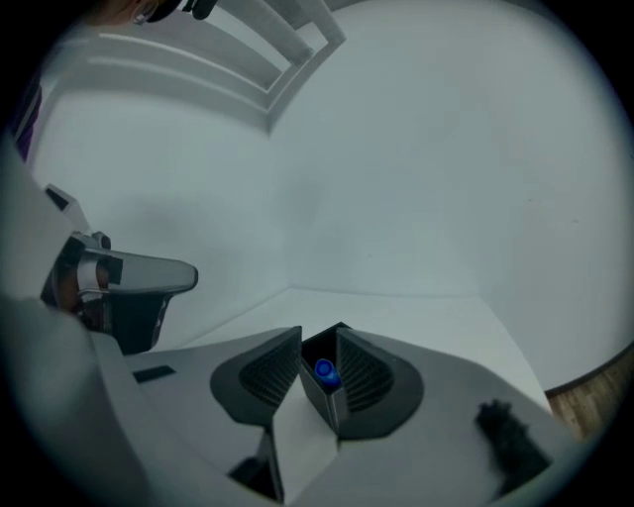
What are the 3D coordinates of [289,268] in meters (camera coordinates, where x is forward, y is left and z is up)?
(0.724, 0.141, -0.082)

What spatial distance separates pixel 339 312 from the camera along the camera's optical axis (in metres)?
0.46

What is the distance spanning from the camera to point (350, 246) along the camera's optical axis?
551 millimetres

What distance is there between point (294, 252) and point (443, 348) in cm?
63.0

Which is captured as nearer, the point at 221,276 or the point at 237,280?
the point at 221,276

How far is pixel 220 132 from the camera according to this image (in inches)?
17.78

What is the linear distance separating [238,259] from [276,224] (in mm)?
265

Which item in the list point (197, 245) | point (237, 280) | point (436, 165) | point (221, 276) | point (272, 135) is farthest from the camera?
point (272, 135)

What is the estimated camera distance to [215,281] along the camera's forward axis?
46.3cm

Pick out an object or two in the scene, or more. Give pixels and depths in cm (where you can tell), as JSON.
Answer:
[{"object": "black pen holder", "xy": [319, 397]}, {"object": "white table", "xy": [416, 310], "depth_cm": 38.6}]

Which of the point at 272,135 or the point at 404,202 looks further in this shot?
the point at 272,135

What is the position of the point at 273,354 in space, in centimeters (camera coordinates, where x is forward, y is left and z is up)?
(7.1, 2.5, -5.7)

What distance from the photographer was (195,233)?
1.351 ft

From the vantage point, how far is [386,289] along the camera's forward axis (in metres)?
0.51

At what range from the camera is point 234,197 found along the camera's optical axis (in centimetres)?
53.4

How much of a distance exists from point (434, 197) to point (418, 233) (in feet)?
0.41

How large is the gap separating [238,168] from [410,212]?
2.239ft

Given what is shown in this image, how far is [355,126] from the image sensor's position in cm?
45.4
